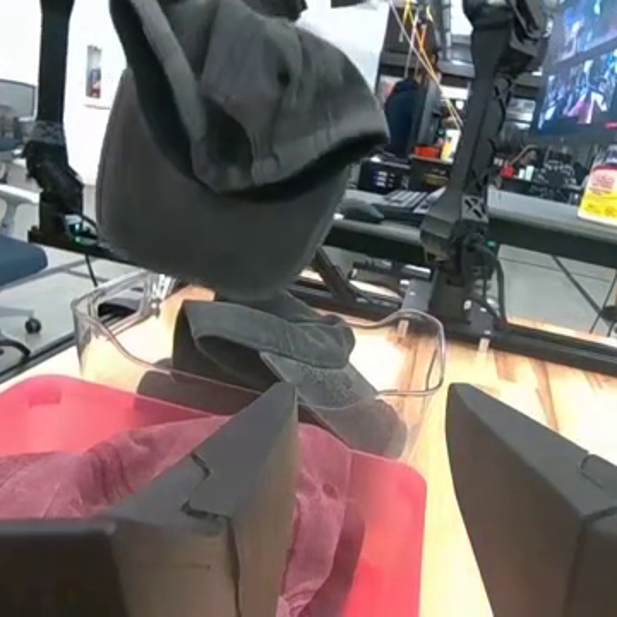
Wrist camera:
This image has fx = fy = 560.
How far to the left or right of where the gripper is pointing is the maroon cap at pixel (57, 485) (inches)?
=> left 5.4 in
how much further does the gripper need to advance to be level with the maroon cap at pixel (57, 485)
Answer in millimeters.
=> 122 mm
